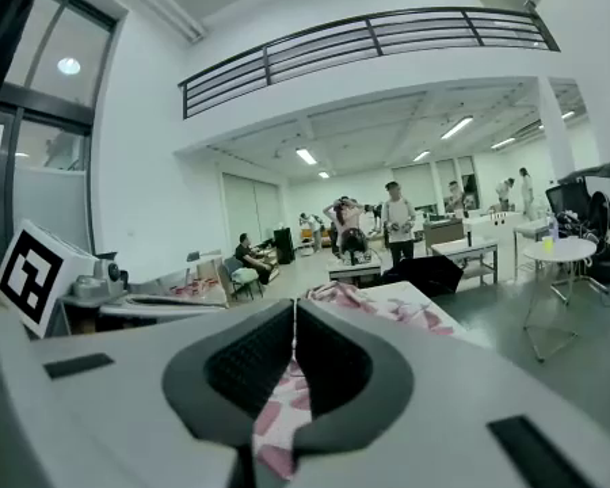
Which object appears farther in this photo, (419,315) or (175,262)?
(175,262)

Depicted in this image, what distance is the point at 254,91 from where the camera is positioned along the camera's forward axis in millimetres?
2177

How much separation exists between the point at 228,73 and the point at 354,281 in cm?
358.5

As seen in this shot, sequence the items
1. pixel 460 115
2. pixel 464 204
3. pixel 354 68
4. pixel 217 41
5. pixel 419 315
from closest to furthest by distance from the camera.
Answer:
pixel 419 315, pixel 354 68, pixel 217 41, pixel 460 115, pixel 464 204

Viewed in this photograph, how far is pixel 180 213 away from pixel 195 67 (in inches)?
104.29

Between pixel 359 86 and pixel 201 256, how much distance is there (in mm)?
3007

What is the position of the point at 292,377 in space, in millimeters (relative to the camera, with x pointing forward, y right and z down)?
(502, -30, 345)

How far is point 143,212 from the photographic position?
87.90 inches

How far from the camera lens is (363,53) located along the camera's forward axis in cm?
192.6

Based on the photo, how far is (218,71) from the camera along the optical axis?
2.361 metres

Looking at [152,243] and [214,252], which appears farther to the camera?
[214,252]

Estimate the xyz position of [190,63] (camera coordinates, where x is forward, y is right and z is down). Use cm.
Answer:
(248.8, -211.5, -318.7)

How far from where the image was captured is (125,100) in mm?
1712

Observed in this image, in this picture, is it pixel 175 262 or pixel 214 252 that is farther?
pixel 214 252

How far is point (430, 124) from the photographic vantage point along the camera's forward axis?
3.595 metres

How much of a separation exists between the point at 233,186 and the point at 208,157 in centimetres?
105.7

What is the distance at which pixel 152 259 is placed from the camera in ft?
7.740

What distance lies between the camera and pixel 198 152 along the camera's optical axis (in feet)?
10.657

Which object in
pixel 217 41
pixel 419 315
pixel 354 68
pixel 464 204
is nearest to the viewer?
pixel 419 315

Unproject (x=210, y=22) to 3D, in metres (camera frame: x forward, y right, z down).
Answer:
(2.089, -1.689, -3.815)

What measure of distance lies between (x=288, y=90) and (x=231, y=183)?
2.829 metres

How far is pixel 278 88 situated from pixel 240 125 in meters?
0.700

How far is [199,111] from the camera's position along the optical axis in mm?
2567
